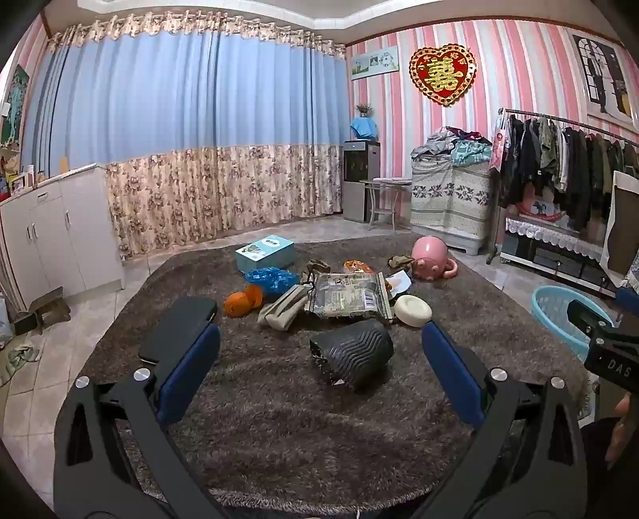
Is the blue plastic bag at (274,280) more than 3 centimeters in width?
Yes.
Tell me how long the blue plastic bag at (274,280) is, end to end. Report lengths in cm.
It measures roughly 8.8 centimeters.
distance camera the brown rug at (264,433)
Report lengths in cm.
It's 18.1 centimeters away.
